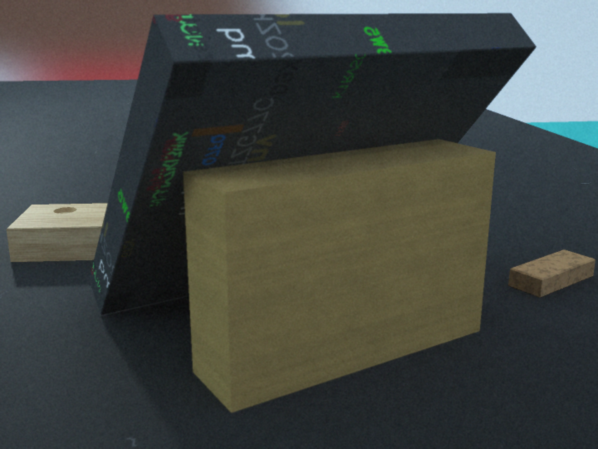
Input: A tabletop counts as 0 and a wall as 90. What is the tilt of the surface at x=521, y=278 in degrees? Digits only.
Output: 90
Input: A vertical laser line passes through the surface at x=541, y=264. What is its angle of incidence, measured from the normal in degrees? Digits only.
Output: 0
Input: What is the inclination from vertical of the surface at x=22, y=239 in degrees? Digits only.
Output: 0
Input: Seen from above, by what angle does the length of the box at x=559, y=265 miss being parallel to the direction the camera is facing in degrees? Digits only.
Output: 53
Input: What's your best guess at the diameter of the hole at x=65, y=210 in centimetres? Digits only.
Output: 1.5
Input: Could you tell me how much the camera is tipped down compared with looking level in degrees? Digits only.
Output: 18
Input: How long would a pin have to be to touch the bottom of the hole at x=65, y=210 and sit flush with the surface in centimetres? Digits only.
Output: 0.3
